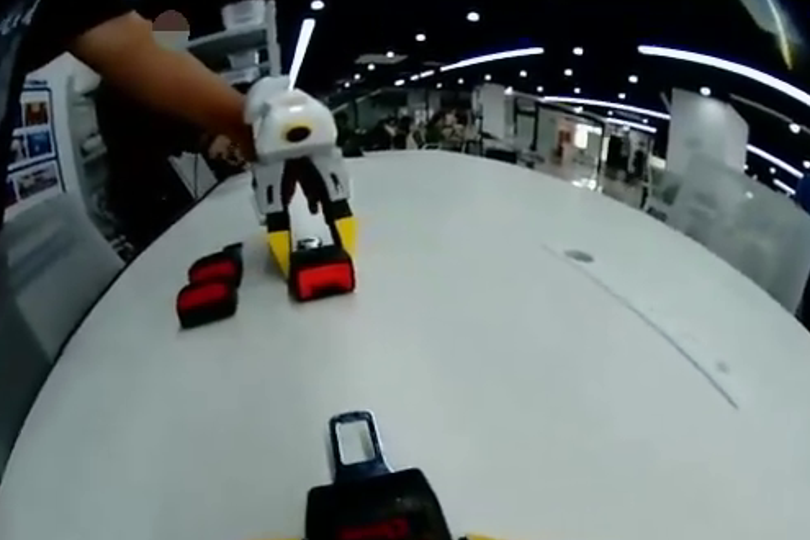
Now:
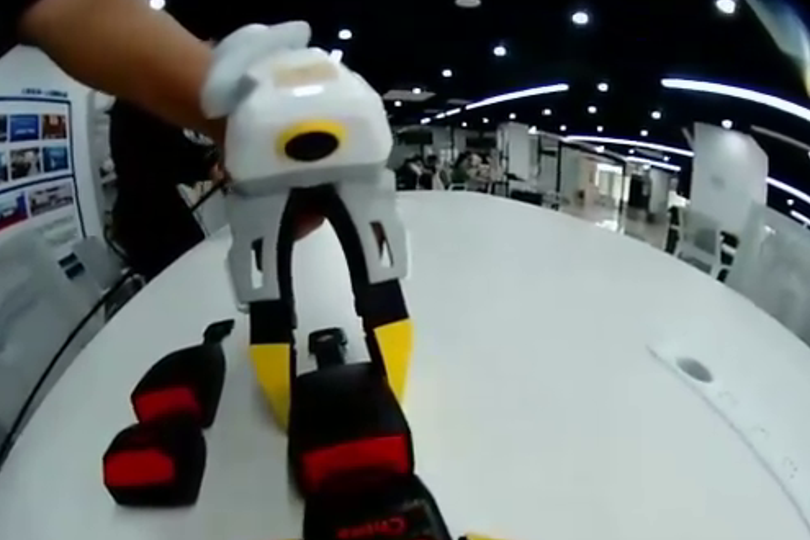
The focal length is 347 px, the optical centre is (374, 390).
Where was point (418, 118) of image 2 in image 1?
[391, 80]
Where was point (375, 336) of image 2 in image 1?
[335, 226]
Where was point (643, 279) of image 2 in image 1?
[570, 211]
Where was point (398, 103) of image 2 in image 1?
[371, 67]
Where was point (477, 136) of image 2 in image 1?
[451, 97]
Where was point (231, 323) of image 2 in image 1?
[240, 243]
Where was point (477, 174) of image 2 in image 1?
[451, 133]
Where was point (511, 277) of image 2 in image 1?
[446, 208]
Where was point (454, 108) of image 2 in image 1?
[428, 70]
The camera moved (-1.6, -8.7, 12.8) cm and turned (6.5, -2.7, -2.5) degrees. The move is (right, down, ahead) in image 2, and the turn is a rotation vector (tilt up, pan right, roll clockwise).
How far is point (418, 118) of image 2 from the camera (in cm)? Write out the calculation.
In image 1: (391, 80)
Lens distortion: too large to triangulate
Depth ≈ 477.3 cm
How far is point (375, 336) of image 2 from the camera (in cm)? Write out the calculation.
In image 1: (335, 226)
Lens distortion: too large to triangulate
Depth ≈ 17.3 cm
